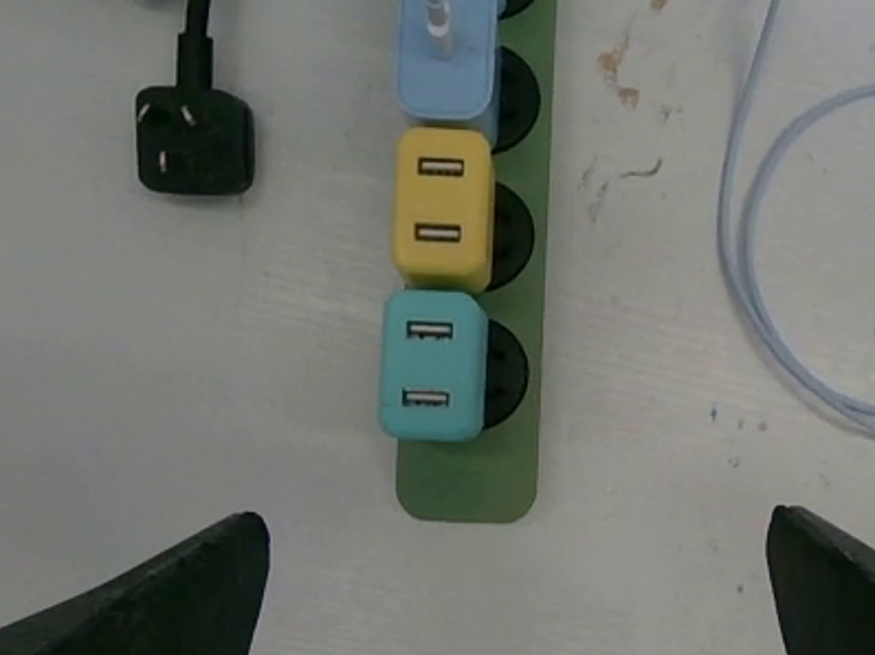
Prompt: Is the yellow plug at x=442, y=163 located right or left of the gripper in the camera view?
Response: left

Prompt: What direction should the gripper shift laterally to get closer to the light blue plug at x=436, y=328?
Response: left

Prompt: To drag the green power strip across to the yellow plug at x=442, y=163, does it go up or down in the image?
Response: up

Prompt: In which horizontal direction in the image should the gripper be moved to increase its clearance from the green power strip?
Response: right

Prompt: To get the yellow plug at x=442, y=163 to the light blue plug at x=436, y=328, which way does it have to go in the frame: down or up?
Response: down

